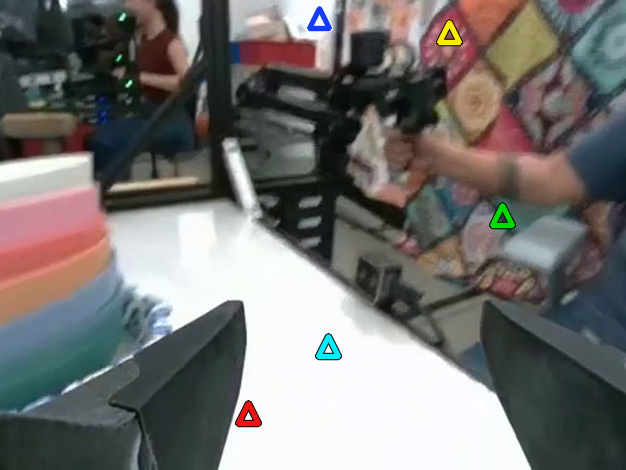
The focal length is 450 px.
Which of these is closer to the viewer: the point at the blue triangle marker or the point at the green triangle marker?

the point at the green triangle marker

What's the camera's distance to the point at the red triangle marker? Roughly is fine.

0.3 metres

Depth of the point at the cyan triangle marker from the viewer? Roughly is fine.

0.4 metres

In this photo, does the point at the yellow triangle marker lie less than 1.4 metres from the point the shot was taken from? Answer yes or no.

no

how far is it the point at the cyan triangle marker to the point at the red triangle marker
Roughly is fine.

0.1 metres

